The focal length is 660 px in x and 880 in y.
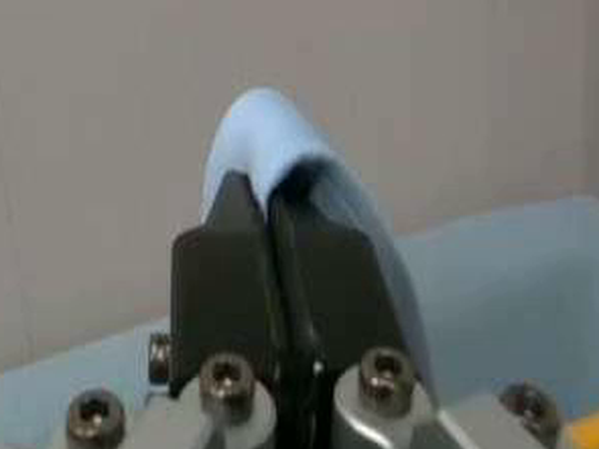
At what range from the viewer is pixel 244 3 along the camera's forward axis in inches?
26.01

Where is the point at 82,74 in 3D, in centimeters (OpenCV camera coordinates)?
(-20.3, -10.5, 58.9)

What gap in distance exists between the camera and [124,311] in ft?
2.149

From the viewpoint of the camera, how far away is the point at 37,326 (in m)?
0.611

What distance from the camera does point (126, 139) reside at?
0.622 metres

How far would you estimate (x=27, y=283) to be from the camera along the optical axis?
597mm

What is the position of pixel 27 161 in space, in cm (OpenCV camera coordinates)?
(-25.0, -4.3, 57.5)

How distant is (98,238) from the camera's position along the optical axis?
0.626 metres

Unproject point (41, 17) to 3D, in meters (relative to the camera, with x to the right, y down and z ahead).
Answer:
(-0.230, -0.139, 0.559)

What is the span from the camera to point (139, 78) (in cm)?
61.9

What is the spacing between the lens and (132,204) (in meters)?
0.636

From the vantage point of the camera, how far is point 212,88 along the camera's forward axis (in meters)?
0.659
